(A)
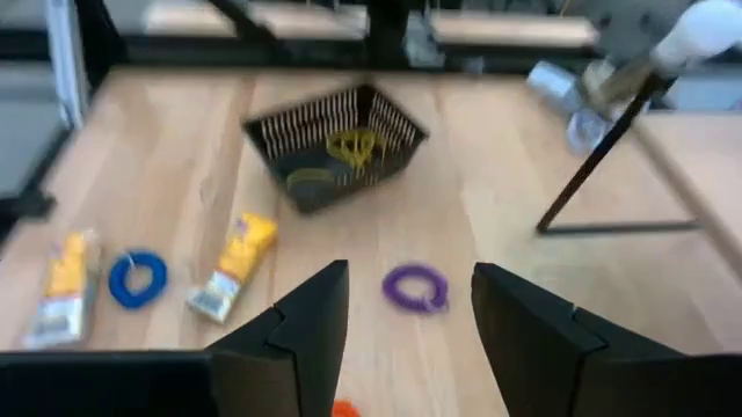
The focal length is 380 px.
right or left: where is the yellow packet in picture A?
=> left
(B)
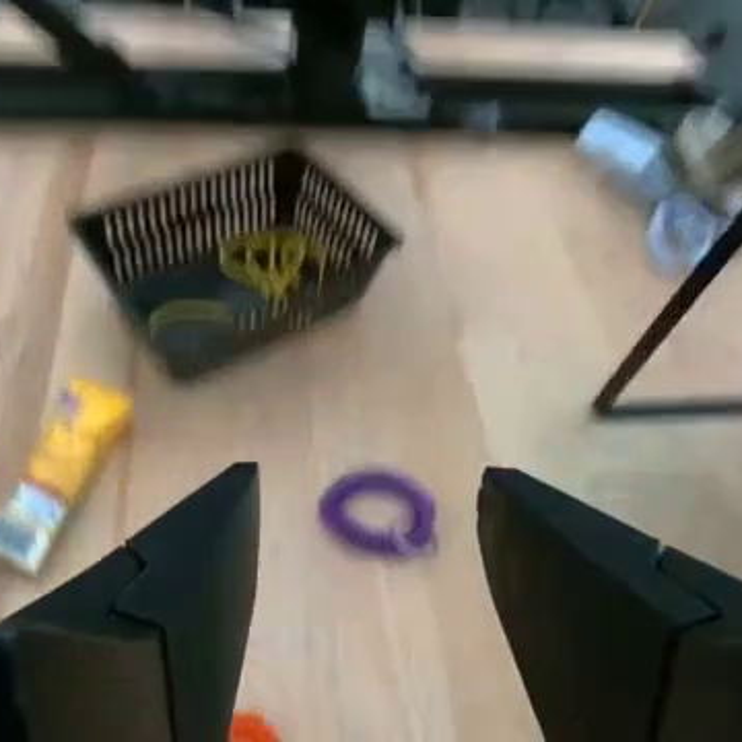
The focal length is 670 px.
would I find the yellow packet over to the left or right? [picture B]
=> left
